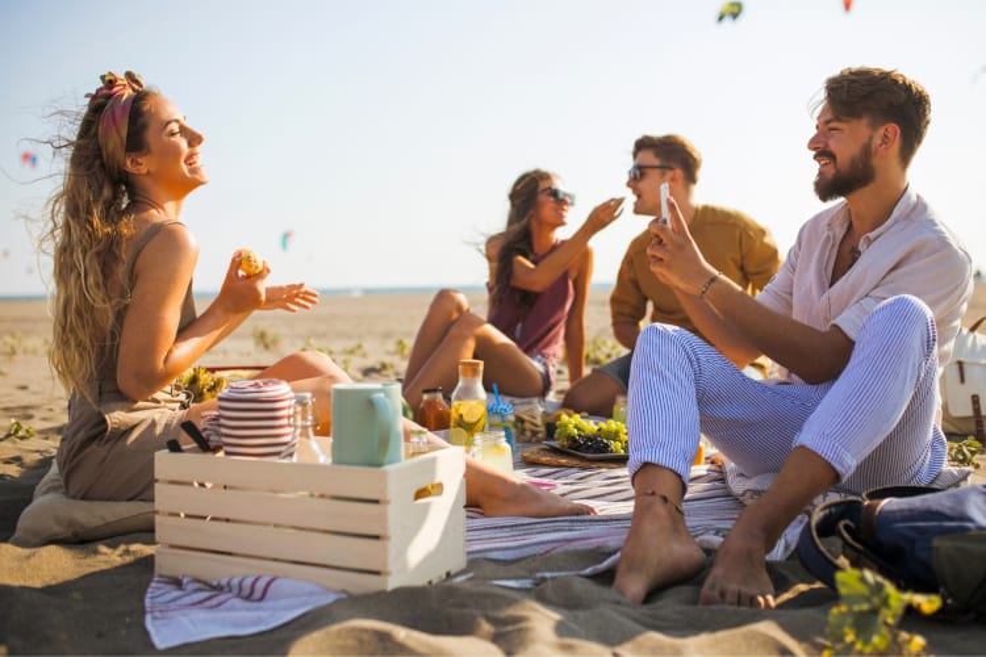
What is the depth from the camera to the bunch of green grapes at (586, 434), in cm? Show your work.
Edges: (554, 430), (627, 442)
Real span across the view ≈ 37.0 cm
Apparent span = √((627 - 554)² + (442 - 430)²) = 74 px
Focal length ≈ 890 px
Depth = focal length × real span / apparent span = 890 × 37.0 / 74 = 445.0 cm
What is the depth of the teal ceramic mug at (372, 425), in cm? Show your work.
Edges: (367, 383), (367, 466)
Real span across the view ≈ 21.8 cm
Apparent span = 466 - 383 = 83 px
Depth = focal length × real span / apparent span = 890 × 21.8 / 83 = 233.8 cm
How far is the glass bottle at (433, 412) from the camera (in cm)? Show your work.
Edges: (433, 387), (433, 432)
Real span across the view ≈ 23.6 cm
Apparent span = 432 - 387 = 45 px
Depth = focal length × real span / apparent span = 890 × 23.6 / 45 = 466.8 cm
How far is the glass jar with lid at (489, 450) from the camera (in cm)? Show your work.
Edges: (502, 430), (502, 473)
Real span across the view ≈ 18.8 cm
Apparent span = 473 - 430 = 43 px
Depth = focal length × real span / apparent span = 890 × 18.8 / 43 = 389.1 cm
